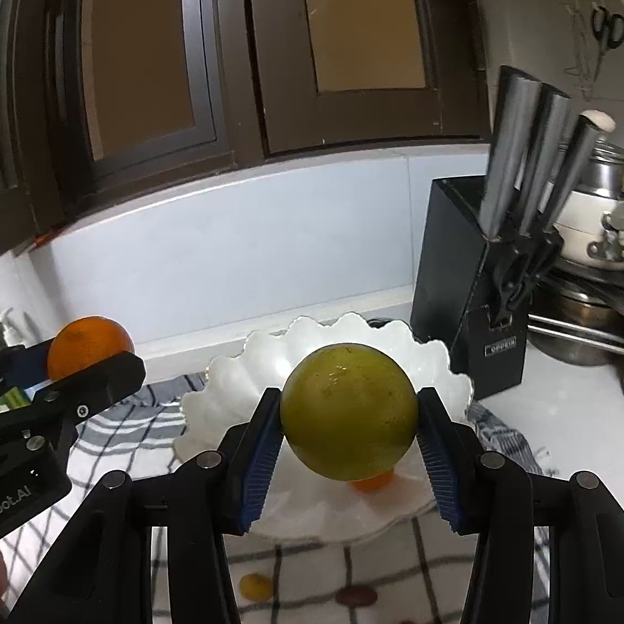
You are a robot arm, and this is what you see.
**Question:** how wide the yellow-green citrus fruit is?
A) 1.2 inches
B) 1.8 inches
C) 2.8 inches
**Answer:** B) 1.8 inches

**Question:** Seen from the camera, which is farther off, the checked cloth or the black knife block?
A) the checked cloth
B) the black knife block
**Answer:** B) the black knife block

